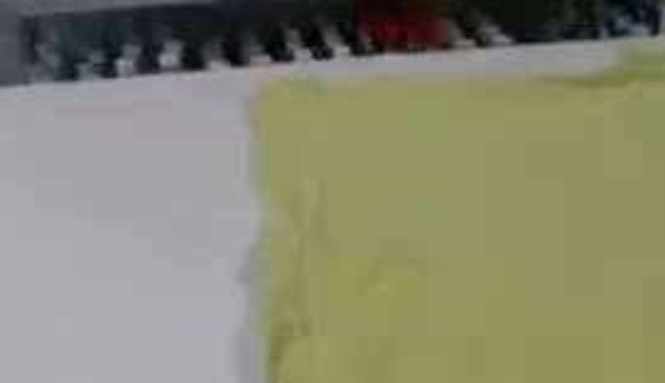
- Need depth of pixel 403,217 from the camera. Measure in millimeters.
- Roughly 427 mm
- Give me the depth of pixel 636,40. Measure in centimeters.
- Roughly 68.5 cm
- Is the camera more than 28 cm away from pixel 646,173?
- Yes
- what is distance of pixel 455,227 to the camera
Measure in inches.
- Roughly 16.3 in
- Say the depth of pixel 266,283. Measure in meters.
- Roughly 0.372 m
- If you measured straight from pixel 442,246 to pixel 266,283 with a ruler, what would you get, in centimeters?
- Roughly 8.9 cm
